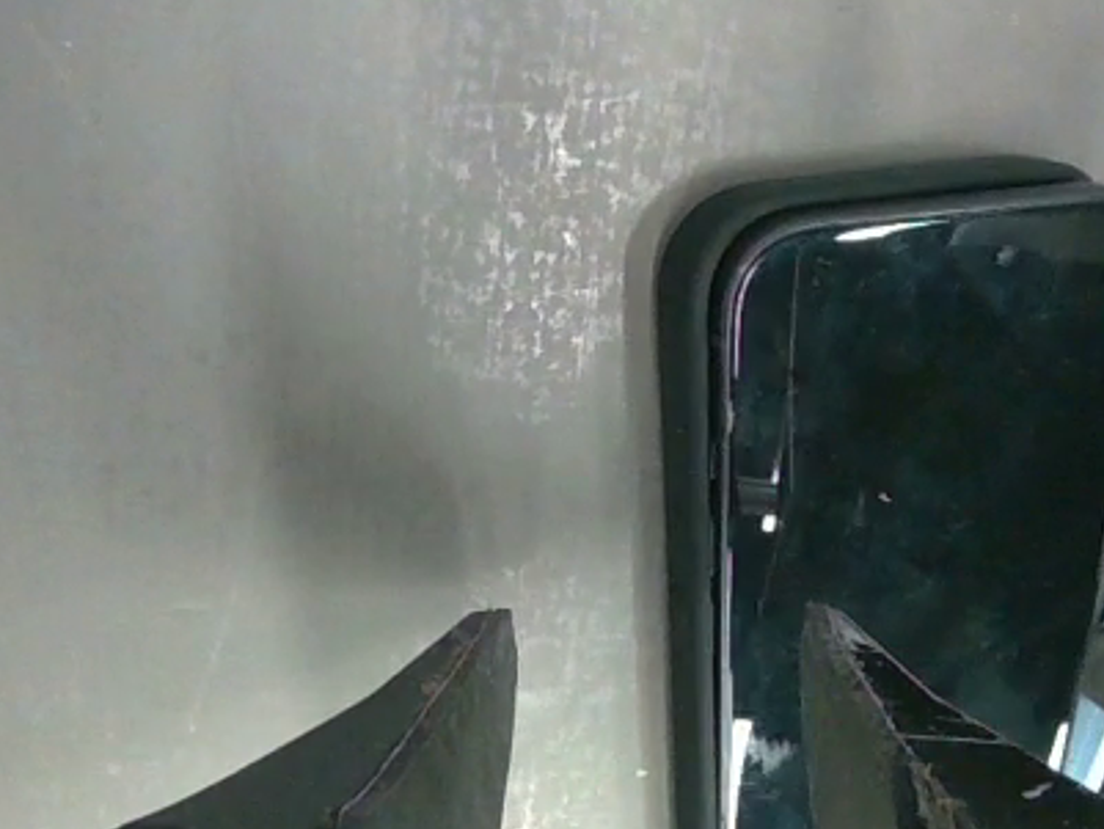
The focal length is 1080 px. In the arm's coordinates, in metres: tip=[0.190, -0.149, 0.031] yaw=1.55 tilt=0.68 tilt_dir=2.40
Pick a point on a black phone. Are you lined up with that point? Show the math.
Black phone: at (898, 353)
Spot straight below the gripper: (596, 584)
Offset right in the image ≈ 0.040 m
Offset up in the image ≈ 0.035 m
Image right, in the arm's axes = (cos(yaw), sin(yaw)) = (cos(1.55), sin(1.55)) = (0.021, 1.000)
Image up, in the arm's axes = (-sin(yaw), cos(yaw)) = (-1.000, 0.021)
Move = offset right * image right + offset up * image up = 0.040 * (0.021, 1.000) + 0.035 * (-1.000, 0.021) = (-0.034, 0.041) m
New position = tip + move = (0.190, -0.149) + (-0.034, 0.041) = (0.156, -0.108) m
Distance to move = sqrt((-0.034)^2 + 0.041^2) = 0.053 m
Lined up (within 0.02 m)? 0.053 >= 0.02, so no
